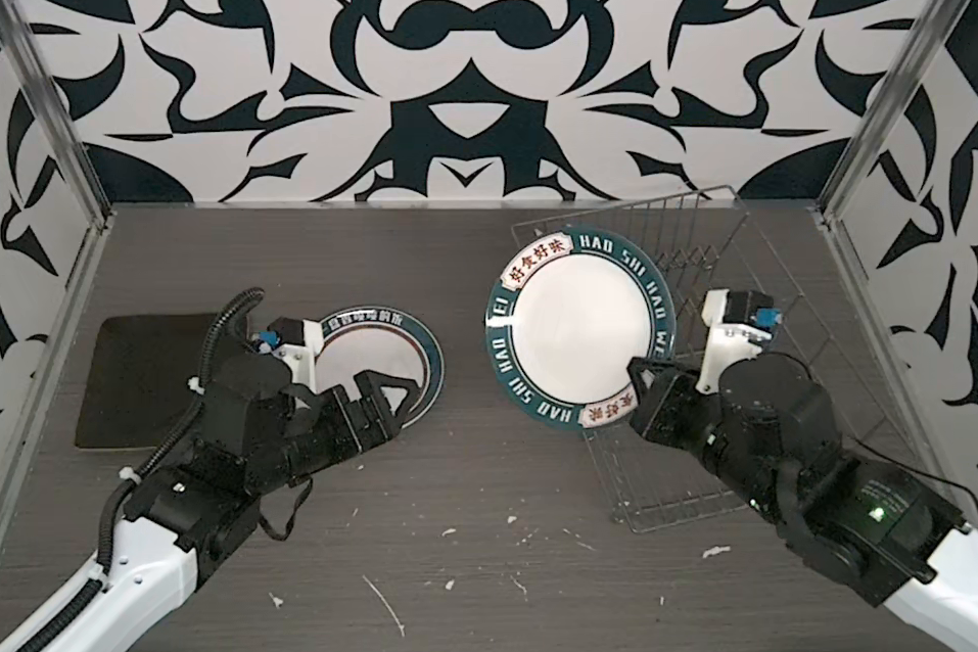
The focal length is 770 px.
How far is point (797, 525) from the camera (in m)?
0.524
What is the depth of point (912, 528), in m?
0.500
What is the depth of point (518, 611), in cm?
85.0
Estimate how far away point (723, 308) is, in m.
0.652
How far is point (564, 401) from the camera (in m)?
0.779
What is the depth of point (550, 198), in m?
1.293
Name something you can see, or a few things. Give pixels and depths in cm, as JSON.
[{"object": "dark square plate", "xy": [117, 345], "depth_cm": 104.9}]
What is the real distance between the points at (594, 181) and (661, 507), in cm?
56.5
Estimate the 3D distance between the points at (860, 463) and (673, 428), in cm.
14.2
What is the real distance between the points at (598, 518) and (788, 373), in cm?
42.8
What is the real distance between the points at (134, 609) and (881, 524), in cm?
49.2
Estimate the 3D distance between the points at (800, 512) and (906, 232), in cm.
74.9
